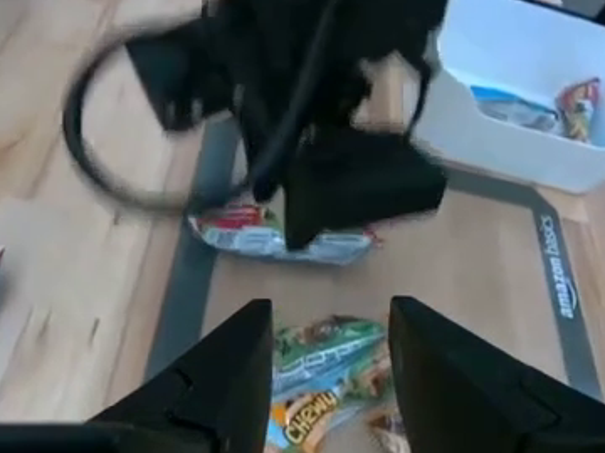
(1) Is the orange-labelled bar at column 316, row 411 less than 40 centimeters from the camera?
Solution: yes
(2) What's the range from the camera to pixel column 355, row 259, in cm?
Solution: 36.7 centimeters
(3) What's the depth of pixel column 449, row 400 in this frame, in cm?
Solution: 7.7 centimeters
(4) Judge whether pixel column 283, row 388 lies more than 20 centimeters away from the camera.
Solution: yes
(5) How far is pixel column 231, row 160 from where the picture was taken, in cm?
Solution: 40.2 centimeters
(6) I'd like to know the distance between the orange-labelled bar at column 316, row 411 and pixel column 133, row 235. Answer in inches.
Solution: 6.3 inches
